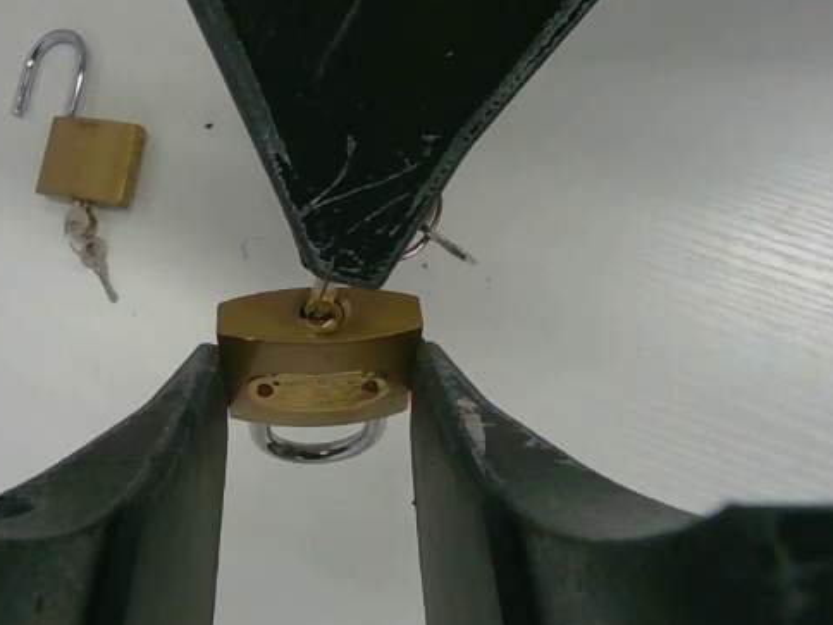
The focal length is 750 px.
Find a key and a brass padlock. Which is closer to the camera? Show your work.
Key: pixel (93, 248), depth ≈ 45.8 cm
Brass padlock: pixel (317, 346), depth ≈ 13.0 cm
Compare the depths: 13.0 < 45.8
Closer to the camera: brass padlock
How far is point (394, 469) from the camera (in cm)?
37.2
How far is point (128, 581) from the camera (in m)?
0.065
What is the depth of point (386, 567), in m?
0.368
